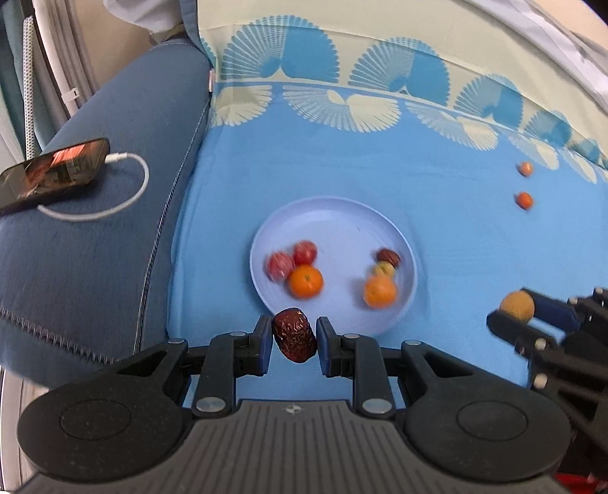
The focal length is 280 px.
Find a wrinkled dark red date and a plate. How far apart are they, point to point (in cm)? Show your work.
Wrinkled dark red date: at (294, 336), depth ≈ 13.2 cm
Plate: at (347, 230), depth ≈ 38.2 cm
Offset across the image ≈ 10.0 cm
Depth offset = 38.2 − 13.2 = 25.0 cm
Distance = √(offset across the image² + depth offset²) = √(10.0² + 25.0²) = 26.9 cm
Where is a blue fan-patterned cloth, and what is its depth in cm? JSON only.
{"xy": [431, 153], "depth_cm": 51.1}
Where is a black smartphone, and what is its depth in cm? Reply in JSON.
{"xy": [72, 162], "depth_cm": 20.4}
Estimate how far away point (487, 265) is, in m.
0.37
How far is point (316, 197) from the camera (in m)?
0.39
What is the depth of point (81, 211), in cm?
19.9
